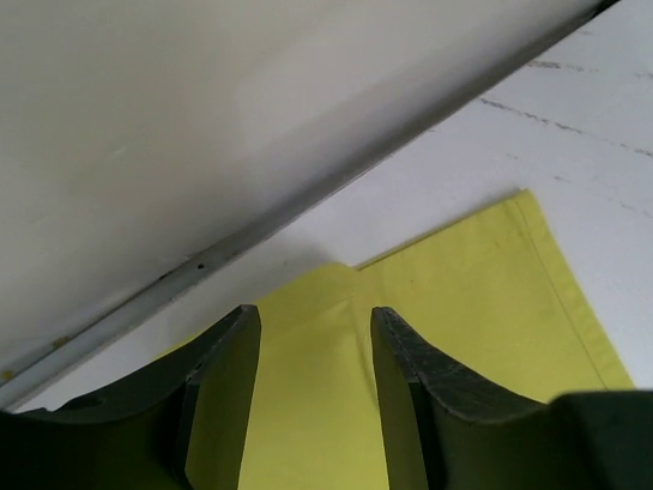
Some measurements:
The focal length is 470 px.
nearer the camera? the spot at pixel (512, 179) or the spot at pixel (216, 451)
spot at pixel (216, 451)
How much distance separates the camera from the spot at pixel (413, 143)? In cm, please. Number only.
25.6
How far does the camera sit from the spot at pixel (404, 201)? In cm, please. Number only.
25.2
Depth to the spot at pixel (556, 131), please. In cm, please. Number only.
25.1
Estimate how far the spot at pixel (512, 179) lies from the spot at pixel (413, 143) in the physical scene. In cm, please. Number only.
5.6
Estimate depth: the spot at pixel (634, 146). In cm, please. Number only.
24.7
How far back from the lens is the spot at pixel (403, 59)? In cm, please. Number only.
21.7
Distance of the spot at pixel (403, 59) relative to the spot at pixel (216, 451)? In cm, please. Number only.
18.6
